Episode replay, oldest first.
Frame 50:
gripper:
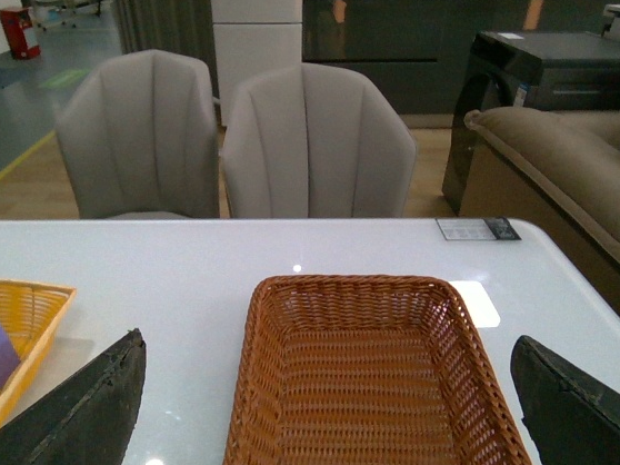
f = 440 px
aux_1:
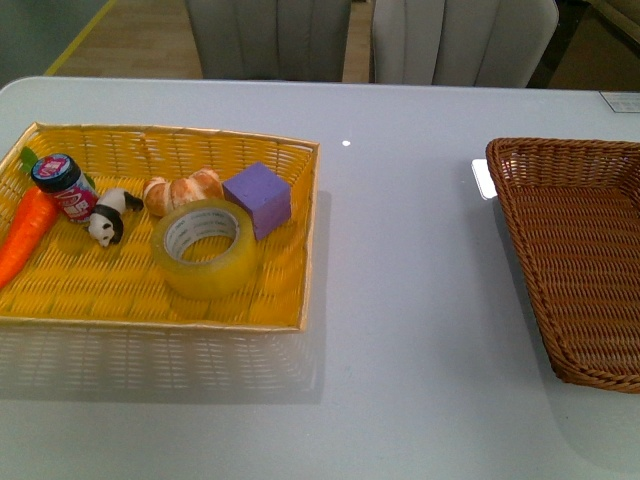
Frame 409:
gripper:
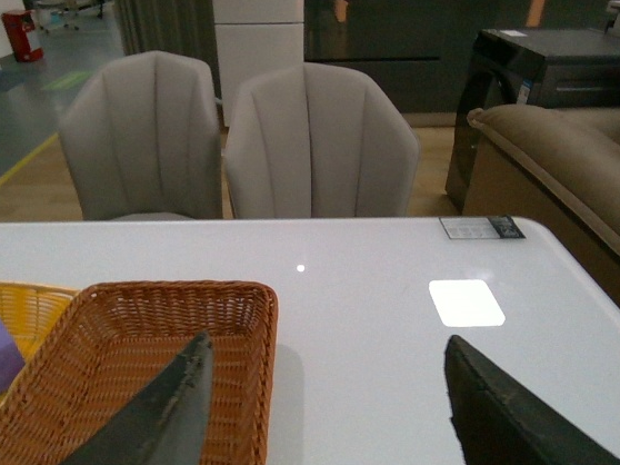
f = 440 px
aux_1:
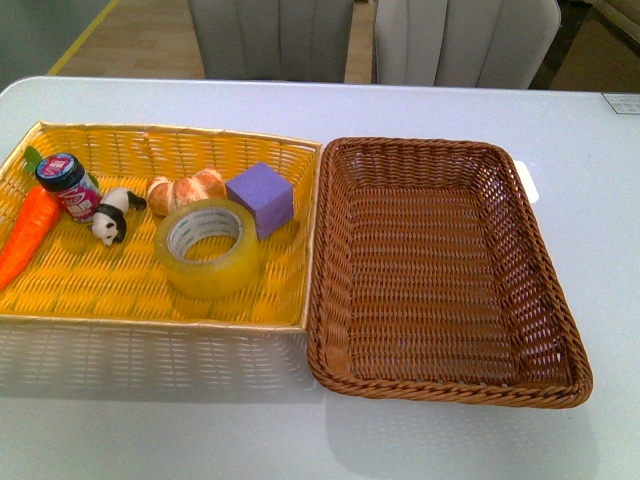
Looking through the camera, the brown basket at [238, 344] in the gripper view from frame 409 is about 50.8 cm away.
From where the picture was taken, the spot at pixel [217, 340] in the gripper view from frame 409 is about 51.1 cm away.
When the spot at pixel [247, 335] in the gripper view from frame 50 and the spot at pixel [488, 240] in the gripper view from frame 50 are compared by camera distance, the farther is the spot at pixel [488, 240] in the gripper view from frame 50.
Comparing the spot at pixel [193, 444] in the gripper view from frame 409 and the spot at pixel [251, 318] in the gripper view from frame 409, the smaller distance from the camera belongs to the spot at pixel [193, 444] in the gripper view from frame 409.
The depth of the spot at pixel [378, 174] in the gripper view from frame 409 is 105.0 cm.
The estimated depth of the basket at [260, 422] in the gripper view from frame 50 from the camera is 40.4 cm.
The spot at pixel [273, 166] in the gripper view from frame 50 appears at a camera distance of 104.0 cm.
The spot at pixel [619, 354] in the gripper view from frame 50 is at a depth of 57.0 cm.
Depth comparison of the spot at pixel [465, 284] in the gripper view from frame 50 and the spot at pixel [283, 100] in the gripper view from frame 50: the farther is the spot at pixel [283, 100] in the gripper view from frame 50.
